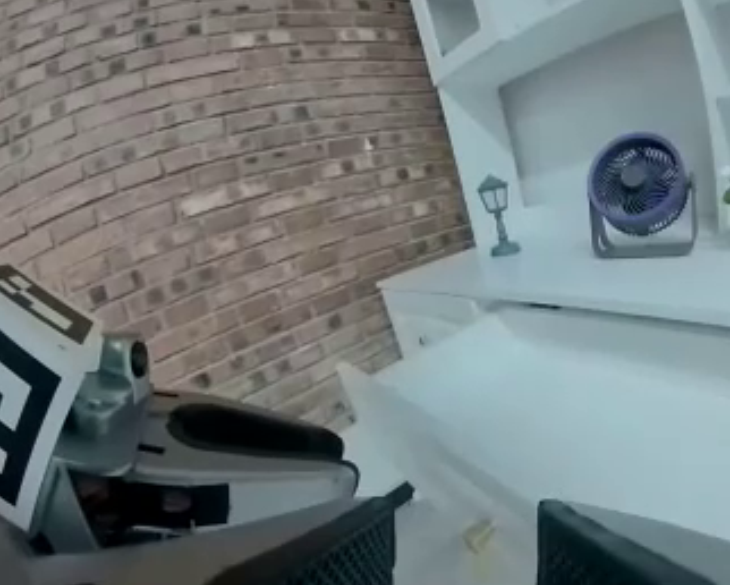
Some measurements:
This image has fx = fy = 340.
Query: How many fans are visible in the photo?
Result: One fan
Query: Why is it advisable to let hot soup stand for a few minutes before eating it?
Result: Allowing it to cool reduces the risk of burning one's mouth.
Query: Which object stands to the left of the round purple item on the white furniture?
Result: A small ornamental lamp post stands to its left.
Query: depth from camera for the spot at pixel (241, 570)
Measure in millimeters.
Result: 56 millimetres
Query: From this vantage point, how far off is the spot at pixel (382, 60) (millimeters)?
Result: 1029 millimetres
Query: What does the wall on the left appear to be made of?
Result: Brick
